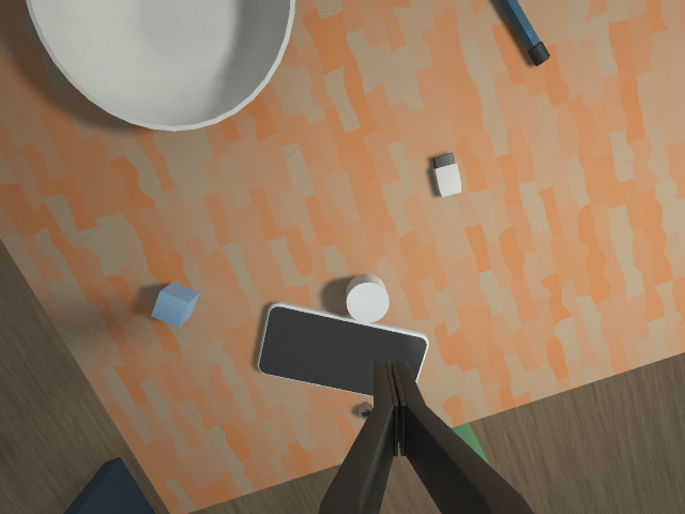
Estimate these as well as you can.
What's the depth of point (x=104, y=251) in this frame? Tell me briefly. The distance between the lens and point (x=104, y=251) is 30.0 centimetres.
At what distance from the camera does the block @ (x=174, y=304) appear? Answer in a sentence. The range from the camera to the block @ (x=174, y=304) is 28.6 centimetres.
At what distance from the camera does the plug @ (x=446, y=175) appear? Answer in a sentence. The image puts the plug @ (x=446, y=175) at a depth of 27.9 centimetres.
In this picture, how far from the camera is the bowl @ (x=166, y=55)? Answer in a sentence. Relative to the camera, the bowl @ (x=166, y=55) sits at a depth of 26.2 centimetres.
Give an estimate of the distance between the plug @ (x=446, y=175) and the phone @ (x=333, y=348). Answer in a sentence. The estimated distance from the phone @ (x=333, y=348) to the plug @ (x=446, y=175) is 17.0 centimetres.
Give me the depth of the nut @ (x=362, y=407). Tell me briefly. The camera is separated from the nut @ (x=362, y=407) by 32.8 centimetres.
